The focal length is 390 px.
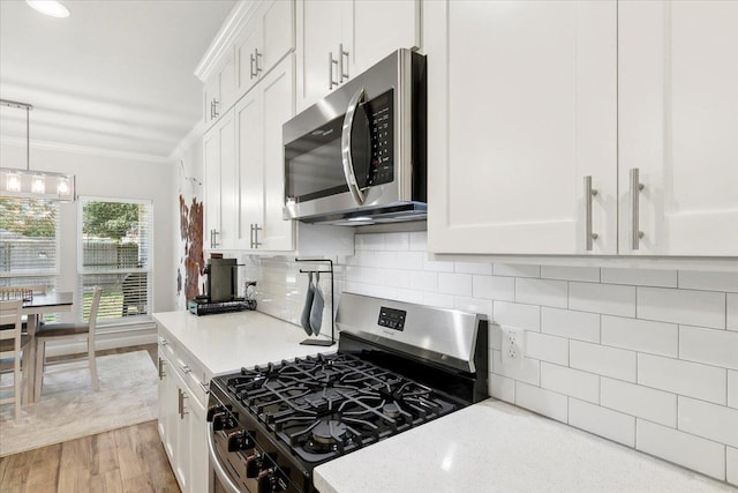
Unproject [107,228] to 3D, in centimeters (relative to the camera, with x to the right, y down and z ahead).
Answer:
(-341, -24, 514)

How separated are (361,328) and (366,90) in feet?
2.99

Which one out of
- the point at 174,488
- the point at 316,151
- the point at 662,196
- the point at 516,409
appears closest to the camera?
the point at 662,196

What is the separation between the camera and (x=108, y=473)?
2424 millimetres

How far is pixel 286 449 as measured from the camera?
3.06 ft

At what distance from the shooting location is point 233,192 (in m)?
2.27

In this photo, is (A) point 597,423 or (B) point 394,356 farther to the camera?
(B) point 394,356

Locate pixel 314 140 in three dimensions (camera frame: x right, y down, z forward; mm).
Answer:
(-198, -383, 1423)

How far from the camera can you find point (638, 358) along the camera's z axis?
0.92 metres

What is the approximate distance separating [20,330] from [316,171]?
307 cm

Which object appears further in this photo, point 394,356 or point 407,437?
point 394,356

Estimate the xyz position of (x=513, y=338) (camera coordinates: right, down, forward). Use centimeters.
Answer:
(43, 27, 117)

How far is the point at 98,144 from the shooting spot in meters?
4.81

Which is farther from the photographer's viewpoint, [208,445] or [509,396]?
[208,445]

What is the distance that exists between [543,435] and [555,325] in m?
0.28

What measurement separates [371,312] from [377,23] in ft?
3.32

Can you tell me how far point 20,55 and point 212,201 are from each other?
5.10 ft

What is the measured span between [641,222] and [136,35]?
278cm

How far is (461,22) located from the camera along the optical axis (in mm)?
918

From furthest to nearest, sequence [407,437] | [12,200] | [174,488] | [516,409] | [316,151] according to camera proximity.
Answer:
[12,200] → [174,488] → [316,151] → [516,409] → [407,437]

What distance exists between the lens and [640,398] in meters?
0.91

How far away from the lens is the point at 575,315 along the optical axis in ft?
3.39

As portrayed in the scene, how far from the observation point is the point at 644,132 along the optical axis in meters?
0.62
